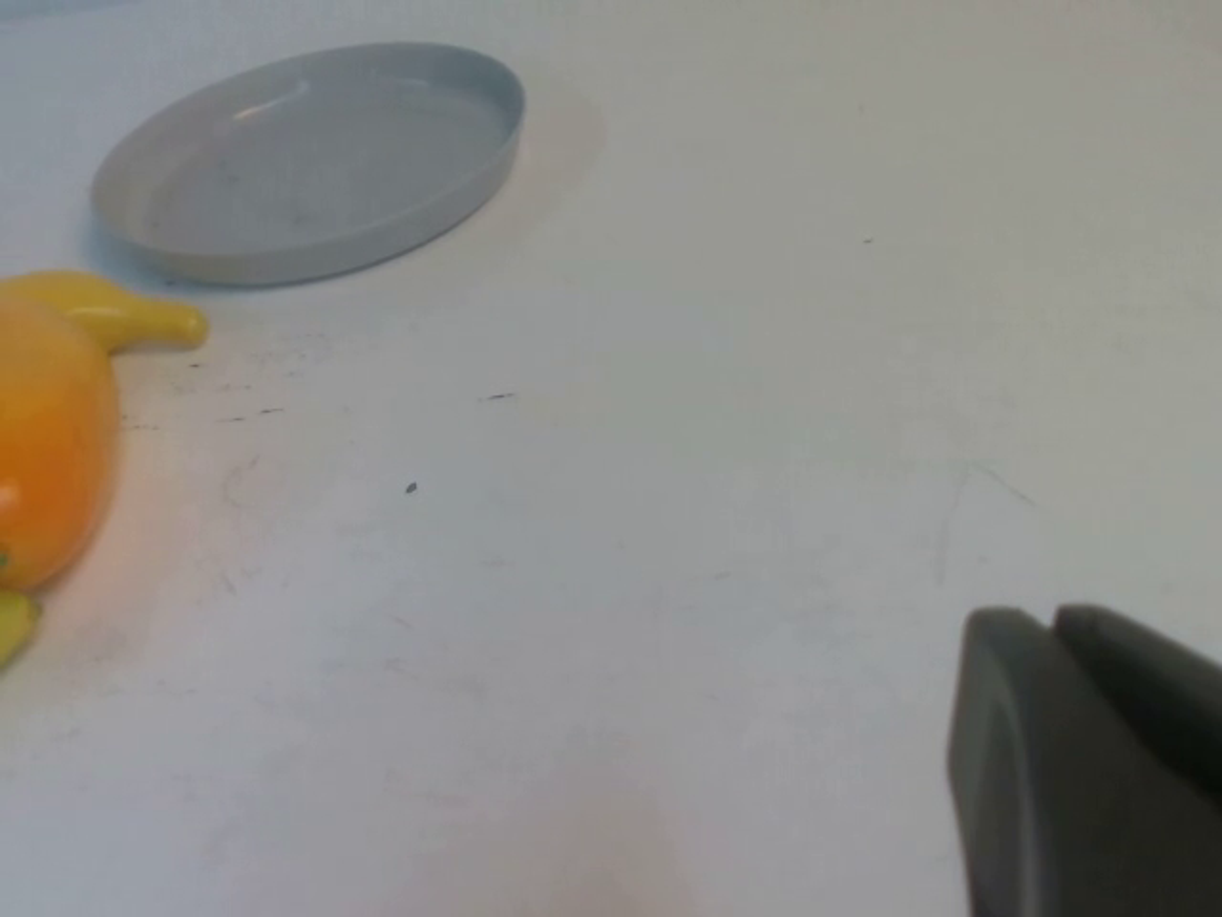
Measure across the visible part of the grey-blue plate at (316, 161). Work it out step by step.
True size ≈ 17.7 cm
Edges: (94, 217), (524, 118)
Size in pixels = √((524 - 94)² + (217 - 118)²) = 441 px
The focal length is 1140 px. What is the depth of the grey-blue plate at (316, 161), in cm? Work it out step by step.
Distance = focal length × true size / size in pixels = 1140 × 17.7 / 441 = 45.8 cm
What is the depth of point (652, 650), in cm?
28.4
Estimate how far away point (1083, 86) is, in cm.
48.2
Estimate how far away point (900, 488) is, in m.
0.317
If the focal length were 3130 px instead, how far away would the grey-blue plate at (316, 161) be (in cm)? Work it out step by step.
Distance = focal length × true size / size in pixels = 3130 × 17.7 / 441 = 125.6 cm
